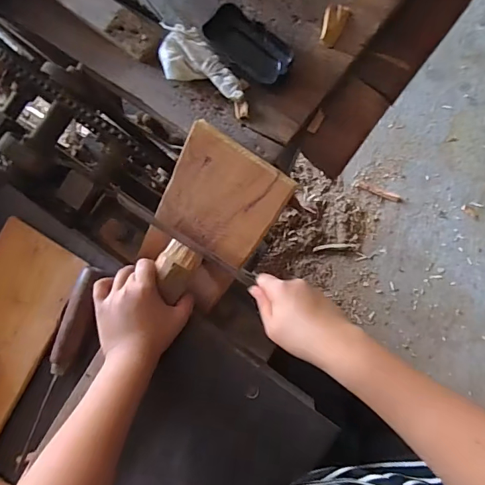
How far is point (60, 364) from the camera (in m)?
0.51
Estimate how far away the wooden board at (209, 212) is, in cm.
51.0
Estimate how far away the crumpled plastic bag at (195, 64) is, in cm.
49.1
